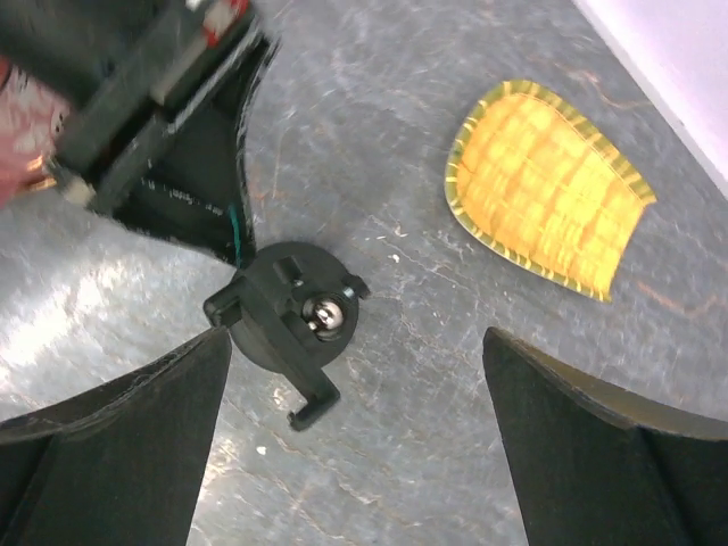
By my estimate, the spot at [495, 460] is 16.6 inches from the camera.
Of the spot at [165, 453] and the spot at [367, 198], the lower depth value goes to the spot at [165, 453].
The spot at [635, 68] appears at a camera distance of 19.7 inches.
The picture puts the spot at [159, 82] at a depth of 5.9 inches.
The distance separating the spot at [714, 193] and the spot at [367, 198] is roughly 16.5 inches.
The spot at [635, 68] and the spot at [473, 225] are 11.9 inches apart.
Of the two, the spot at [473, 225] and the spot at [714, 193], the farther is the spot at [714, 193].
